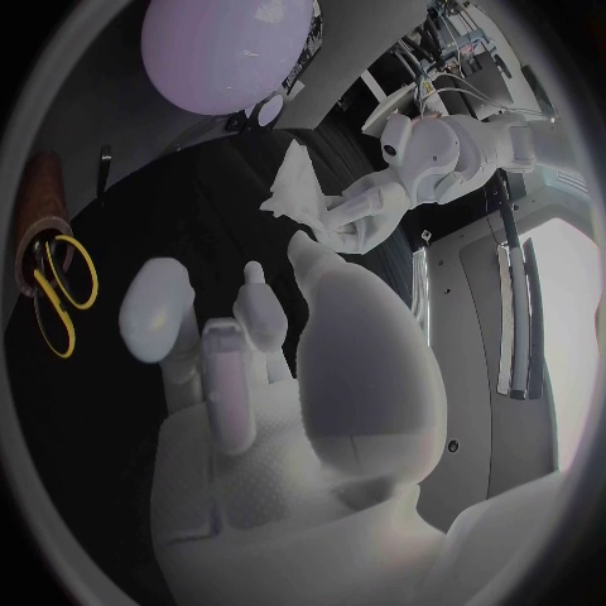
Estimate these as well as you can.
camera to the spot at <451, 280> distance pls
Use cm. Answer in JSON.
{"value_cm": 147.9}

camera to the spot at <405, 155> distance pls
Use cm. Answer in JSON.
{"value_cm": 16.7}

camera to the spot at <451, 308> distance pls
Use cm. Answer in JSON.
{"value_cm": 131.6}

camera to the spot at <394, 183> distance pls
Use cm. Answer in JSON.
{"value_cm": 18.6}

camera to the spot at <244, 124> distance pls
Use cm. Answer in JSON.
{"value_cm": 30.6}

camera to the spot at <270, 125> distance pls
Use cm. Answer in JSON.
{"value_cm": 38.4}

